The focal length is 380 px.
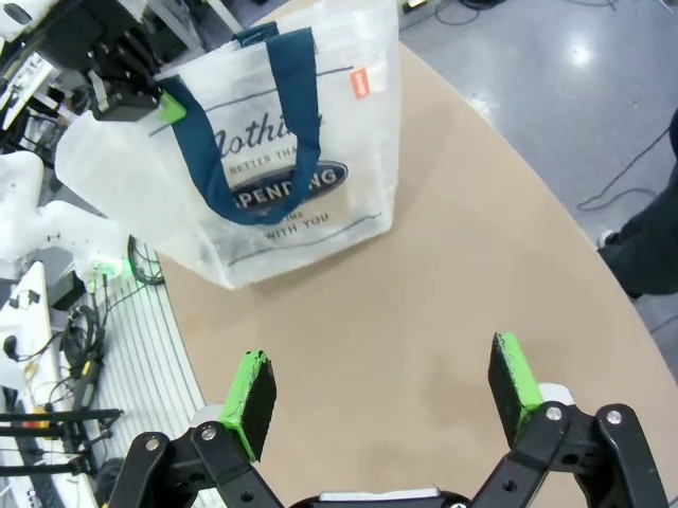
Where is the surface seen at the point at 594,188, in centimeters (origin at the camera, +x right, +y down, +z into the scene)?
(94.0, -27.0, 117.6)

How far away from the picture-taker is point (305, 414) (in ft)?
1.646

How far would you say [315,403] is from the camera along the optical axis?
502mm

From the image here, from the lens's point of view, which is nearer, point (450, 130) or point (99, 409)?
point (450, 130)

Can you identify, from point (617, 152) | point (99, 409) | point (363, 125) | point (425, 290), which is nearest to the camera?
point (363, 125)

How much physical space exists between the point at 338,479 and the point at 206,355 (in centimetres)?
28.1

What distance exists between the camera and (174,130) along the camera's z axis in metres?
0.328

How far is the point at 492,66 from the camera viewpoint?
1427 mm

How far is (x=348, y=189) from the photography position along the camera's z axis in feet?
1.434

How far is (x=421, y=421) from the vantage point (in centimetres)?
45.5

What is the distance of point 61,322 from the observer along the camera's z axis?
85.5 centimetres

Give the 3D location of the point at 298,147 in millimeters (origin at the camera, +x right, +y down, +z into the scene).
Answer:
(-42, -114, 369)

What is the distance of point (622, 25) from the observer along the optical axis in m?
1.270

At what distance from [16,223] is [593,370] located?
3.341ft

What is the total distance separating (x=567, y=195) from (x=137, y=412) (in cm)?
148.9

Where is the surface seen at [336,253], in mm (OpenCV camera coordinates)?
(-5, -12, 549)

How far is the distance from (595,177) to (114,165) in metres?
1.474

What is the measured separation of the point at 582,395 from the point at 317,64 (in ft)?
1.590

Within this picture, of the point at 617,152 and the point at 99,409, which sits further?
the point at 617,152

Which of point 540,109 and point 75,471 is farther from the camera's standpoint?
point 540,109

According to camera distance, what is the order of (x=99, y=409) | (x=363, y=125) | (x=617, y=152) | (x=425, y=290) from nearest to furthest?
1. (x=363, y=125)
2. (x=425, y=290)
3. (x=99, y=409)
4. (x=617, y=152)

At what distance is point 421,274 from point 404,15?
1716mm

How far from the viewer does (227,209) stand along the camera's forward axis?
0.401 meters
